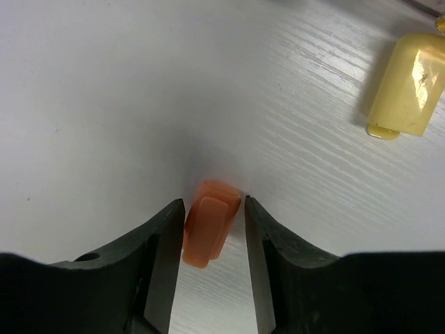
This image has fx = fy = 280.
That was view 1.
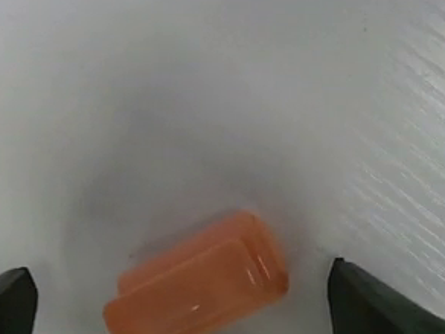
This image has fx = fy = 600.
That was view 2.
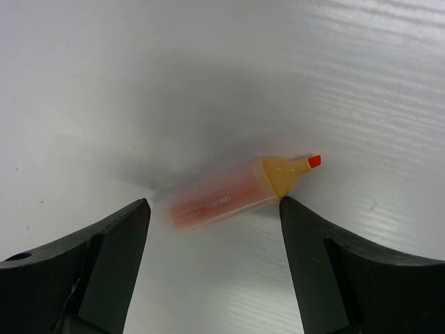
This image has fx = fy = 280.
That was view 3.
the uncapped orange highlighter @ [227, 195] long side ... 0.094 metres.
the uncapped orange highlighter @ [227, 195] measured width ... 0.024 metres.
